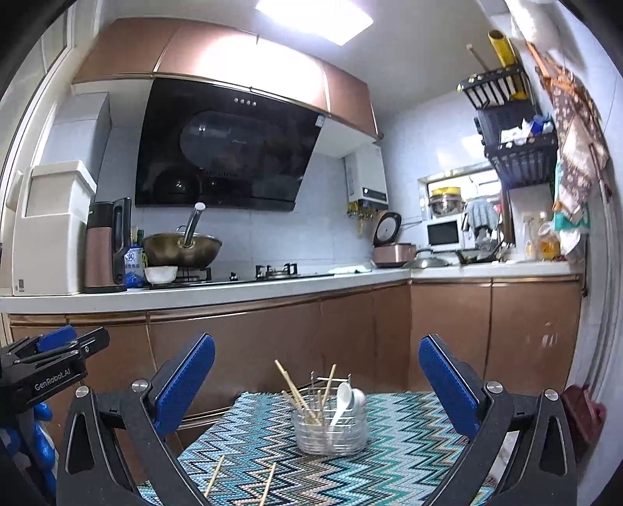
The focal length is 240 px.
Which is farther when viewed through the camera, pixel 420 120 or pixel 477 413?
pixel 420 120

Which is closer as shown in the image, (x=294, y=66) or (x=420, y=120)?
(x=294, y=66)

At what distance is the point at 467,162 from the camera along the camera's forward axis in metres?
1.37

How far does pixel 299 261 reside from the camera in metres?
1.47

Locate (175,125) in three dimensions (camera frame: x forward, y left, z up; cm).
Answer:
(74.9, 59.1, 58.3)

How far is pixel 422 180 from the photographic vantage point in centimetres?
169.3

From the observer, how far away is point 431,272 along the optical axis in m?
1.10

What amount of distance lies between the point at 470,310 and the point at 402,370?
19.56 inches

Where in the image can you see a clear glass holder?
(330, 430)

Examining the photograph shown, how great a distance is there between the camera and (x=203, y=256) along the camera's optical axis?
2.619 ft

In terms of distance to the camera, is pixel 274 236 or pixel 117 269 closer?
pixel 117 269

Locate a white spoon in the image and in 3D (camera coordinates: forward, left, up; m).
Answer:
(342, 401), at (0.413, -0.048, -0.266)

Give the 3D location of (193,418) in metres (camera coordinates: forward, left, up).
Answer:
(0.537, 0.368, -0.455)

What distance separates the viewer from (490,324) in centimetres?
84.7

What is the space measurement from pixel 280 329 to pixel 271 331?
0.105ft

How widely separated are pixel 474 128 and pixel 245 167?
159.7 cm

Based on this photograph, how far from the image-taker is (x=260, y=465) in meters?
0.34

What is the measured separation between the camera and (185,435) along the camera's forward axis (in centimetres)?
50.5

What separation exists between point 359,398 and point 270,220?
1.16 meters

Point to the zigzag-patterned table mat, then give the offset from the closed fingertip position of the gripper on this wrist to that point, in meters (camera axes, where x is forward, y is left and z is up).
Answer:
[397,459], offset (0.200, -0.154, -0.339)
